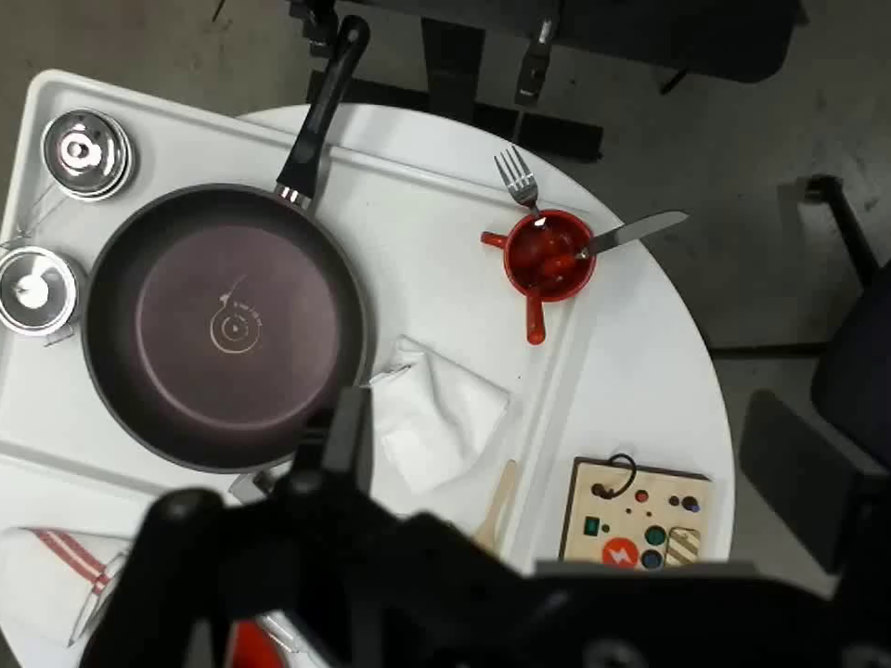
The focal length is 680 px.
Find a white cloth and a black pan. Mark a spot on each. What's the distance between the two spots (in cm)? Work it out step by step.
White cloth: at (44, 573), depth ≈ 81.1 cm
Black pan: at (225, 316), depth ≈ 79.1 cm
Offset in the image plane ≈ 37.8 cm
Depth offset = 81.1 − 79.1 = 2.0 cm
Straight-line distance = √(offset in the image plane² + depth offset²) = √(37.8² + 2.0²) = 37.9 cm
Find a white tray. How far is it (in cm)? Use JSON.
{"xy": [403, 214], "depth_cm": 76.2}
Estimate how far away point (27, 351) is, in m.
0.805
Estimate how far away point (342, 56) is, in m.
0.667
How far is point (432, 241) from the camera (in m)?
0.764
